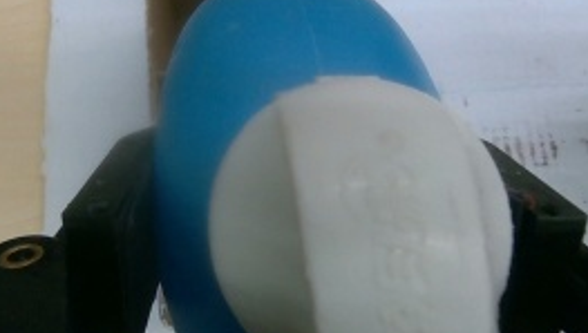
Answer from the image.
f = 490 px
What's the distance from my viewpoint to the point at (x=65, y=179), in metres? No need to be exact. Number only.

0.45

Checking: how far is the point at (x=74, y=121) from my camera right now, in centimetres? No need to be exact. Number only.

45

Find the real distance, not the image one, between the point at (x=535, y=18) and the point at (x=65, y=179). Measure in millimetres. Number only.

490

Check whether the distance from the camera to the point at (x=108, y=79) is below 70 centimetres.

Yes

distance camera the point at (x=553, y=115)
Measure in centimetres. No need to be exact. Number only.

49

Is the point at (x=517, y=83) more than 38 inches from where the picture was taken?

No

